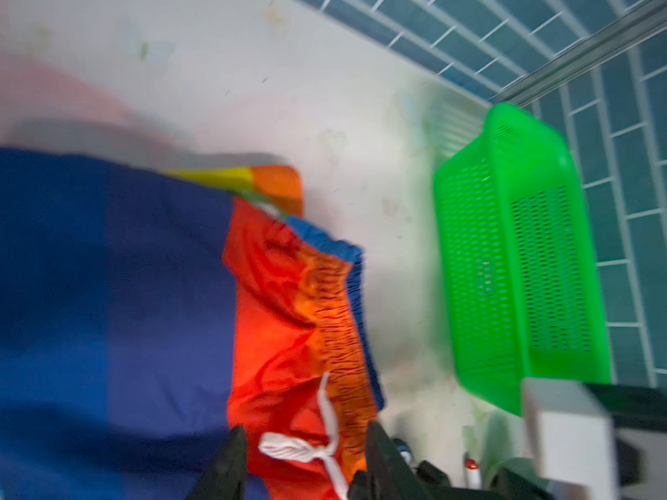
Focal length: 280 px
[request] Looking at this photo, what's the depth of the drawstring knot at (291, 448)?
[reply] Around 18.7 cm.
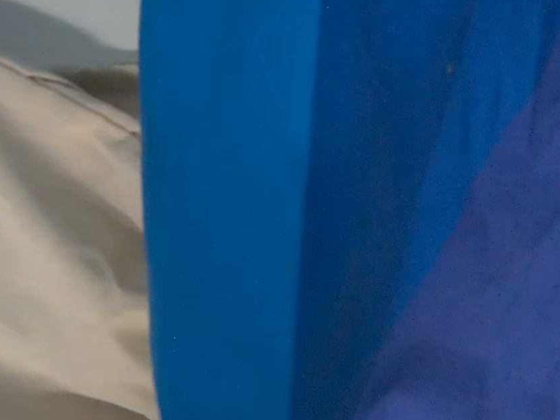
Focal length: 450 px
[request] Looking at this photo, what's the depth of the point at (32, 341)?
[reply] Around 21.1 cm.
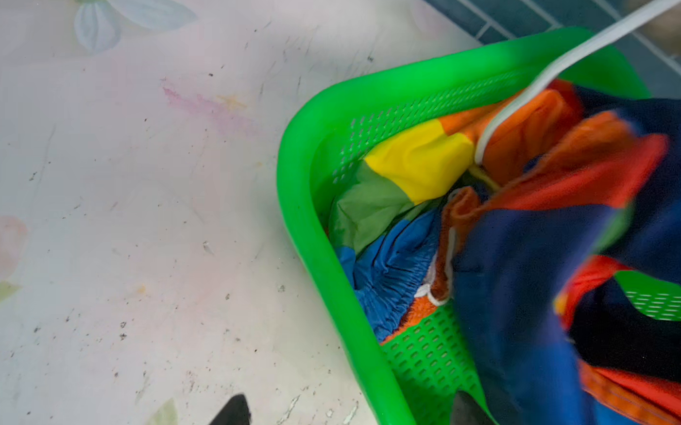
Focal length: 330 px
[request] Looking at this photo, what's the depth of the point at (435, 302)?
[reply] Around 25.5 cm.
